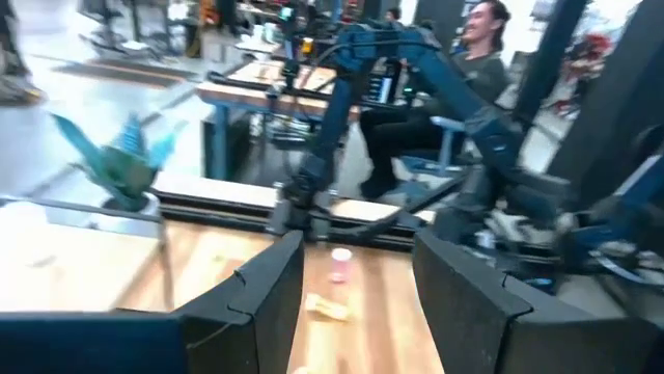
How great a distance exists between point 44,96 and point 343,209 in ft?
13.347

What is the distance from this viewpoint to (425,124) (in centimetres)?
184.9

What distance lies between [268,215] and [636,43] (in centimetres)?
269.7

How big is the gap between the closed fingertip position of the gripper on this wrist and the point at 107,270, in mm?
373

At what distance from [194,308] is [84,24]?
680.2 cm

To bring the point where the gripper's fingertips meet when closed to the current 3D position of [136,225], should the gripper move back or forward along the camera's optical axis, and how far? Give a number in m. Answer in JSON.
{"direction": "forward", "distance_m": 0.327}

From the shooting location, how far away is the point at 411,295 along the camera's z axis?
0.609 meters

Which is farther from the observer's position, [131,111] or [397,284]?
[131,111]

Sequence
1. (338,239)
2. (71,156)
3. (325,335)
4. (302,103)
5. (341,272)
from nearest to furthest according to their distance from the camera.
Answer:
(325,335) < (341,272) < (338,239) < (302,103) < (71,156)

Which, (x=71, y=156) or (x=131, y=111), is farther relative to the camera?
(x=131, y=111)

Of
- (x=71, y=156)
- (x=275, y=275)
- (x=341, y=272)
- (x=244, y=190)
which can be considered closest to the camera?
(x=275, y=275)

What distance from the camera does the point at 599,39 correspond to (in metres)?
3.936

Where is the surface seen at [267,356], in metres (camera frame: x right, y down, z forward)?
(-0.013, 0.033, 0.067)

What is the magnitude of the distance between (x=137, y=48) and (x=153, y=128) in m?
3.023

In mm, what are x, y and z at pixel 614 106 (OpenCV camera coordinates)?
(1855, -550, 2196)

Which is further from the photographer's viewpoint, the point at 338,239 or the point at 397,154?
the point at 397,154

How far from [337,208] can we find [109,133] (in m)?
2.953

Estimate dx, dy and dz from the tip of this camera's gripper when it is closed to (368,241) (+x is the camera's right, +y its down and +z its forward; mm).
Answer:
(63, 90, 601)

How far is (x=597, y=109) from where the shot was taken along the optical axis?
93.97 inches

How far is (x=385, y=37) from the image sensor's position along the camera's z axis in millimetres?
546

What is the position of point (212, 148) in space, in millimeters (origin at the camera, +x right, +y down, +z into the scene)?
(-782, -268, 2151)

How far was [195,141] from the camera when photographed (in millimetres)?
3026

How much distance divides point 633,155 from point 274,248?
2.844 meters

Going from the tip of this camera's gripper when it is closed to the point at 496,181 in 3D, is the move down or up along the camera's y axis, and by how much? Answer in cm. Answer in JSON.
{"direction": "up", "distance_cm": 3.3}

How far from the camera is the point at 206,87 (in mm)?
1627

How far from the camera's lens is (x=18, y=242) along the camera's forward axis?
0.352 m

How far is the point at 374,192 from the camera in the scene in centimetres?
217.9
